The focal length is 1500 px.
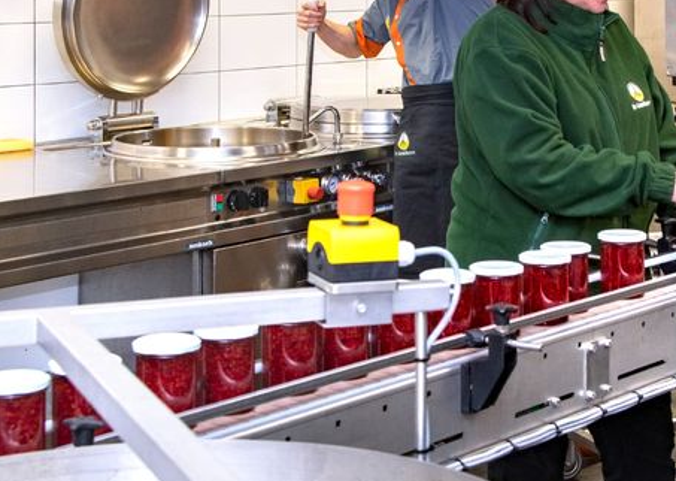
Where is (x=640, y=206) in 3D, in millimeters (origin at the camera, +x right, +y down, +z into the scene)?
(599, -66, 2945)

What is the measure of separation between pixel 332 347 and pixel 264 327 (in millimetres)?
111

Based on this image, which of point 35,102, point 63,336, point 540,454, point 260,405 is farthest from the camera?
point 35,102

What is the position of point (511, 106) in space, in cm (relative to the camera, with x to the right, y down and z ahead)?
(31, -24, 269)

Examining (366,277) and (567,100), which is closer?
(366,277)

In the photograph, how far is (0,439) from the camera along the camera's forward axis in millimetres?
1695

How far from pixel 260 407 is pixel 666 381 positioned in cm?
86

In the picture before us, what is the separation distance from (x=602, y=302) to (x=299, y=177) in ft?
6.40

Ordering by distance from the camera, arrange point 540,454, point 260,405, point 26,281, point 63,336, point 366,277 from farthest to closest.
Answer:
point 26,281 > point 540,454 > point 260,405 > point 366,277 > point 63,336

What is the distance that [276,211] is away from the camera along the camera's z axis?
4258 mm

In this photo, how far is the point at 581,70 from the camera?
285cm

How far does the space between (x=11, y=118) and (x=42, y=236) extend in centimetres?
80

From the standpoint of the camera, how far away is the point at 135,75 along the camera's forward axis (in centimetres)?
445

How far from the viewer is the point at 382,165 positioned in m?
4.53

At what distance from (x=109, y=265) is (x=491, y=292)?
1.71 meters

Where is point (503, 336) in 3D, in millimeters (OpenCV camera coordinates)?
(232, 135, 2091)

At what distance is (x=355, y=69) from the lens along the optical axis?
5342mm

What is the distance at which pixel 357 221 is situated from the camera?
65.0 inches

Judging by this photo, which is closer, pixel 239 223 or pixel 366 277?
pixel 366 277

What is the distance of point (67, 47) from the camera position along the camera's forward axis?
13.9ft

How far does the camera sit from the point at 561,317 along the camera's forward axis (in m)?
2.33

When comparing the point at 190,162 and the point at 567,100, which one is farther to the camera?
the point at 190,162

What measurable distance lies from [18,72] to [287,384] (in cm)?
257
